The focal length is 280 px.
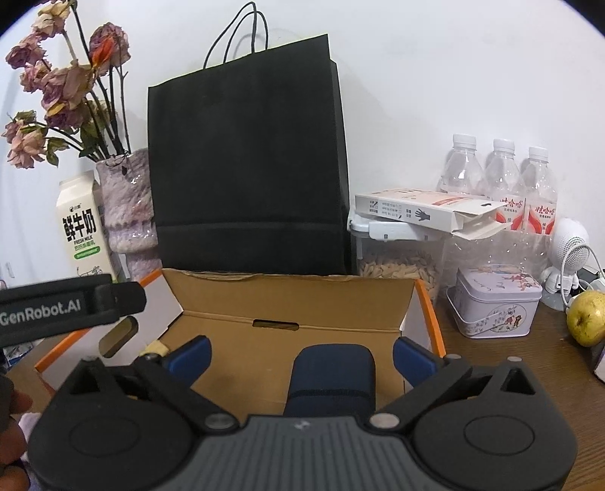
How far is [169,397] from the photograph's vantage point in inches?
2.47

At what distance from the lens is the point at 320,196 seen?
27.9 cm

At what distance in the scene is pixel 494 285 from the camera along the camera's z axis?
262 millimetres

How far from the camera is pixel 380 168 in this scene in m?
0.361

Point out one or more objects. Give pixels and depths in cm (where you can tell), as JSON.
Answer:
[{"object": "floral tin", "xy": [495, 310], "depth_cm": 25.8}, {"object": "seed jar", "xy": [399, 264], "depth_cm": 30.0}, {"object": "box", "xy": [291, 298], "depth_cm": 32.0}, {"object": "pear", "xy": [588, 317]}]

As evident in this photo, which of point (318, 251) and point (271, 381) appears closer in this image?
point (271, 381)

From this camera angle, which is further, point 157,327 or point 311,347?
point 157,327

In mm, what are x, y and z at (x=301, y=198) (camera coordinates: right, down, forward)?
(-2, -77, 285)

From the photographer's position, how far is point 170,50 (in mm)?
334

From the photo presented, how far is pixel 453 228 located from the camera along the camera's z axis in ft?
0.741

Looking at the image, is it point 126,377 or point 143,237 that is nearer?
point 126,377

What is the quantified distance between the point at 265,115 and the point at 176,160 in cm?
13.0

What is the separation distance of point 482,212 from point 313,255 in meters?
0.180

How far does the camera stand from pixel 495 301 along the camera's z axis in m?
0.255

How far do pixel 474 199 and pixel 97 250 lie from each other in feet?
1.711

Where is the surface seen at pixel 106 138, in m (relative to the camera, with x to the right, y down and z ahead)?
(-0.301, -0.205, 0.316)

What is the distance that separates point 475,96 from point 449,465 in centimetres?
42.6

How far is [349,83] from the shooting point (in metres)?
0.319
